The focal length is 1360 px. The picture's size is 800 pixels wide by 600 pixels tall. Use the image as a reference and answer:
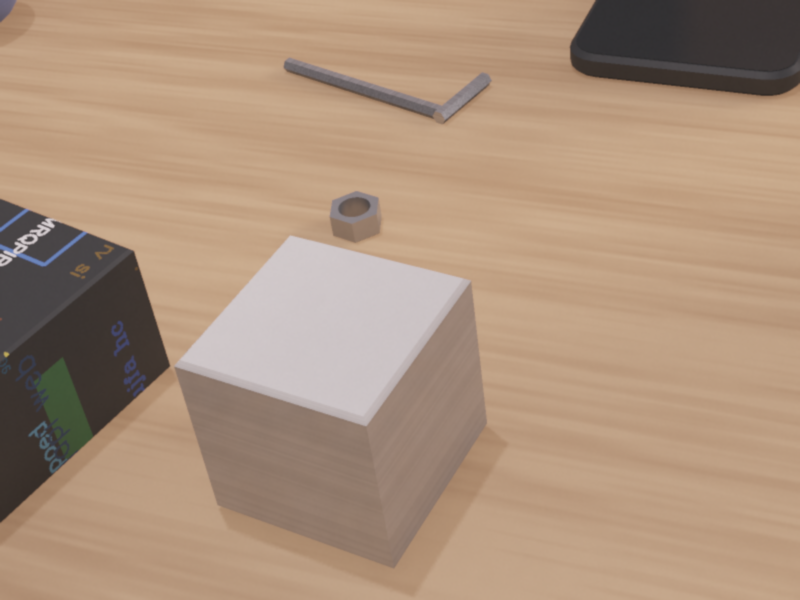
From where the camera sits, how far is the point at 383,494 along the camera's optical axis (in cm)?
26.7

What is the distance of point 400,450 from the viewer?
0.884ft

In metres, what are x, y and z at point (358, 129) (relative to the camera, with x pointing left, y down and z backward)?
(0.012, -0.051, -0.409)

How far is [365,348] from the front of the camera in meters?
0.268

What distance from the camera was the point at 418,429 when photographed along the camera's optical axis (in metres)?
0.275

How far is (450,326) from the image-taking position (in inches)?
10.92

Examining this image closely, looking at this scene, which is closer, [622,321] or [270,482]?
[270,482]

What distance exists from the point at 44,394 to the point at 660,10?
0.753 ft

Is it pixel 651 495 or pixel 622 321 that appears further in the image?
pixel 622 321

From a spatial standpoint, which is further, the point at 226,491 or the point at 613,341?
the point at 613,341

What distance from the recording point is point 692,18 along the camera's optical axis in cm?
41.8

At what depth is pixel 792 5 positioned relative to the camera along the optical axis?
41.7cm

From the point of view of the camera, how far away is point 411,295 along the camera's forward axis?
27.8 cm

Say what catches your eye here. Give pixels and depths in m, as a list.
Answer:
- nut (355, 216): 0.375 m

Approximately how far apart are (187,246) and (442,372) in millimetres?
120

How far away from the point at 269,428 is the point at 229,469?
0.023 metres

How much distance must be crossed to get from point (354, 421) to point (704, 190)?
0.153m

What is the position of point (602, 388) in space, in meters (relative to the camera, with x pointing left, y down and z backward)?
(-0.047, 0.020, -0.314)
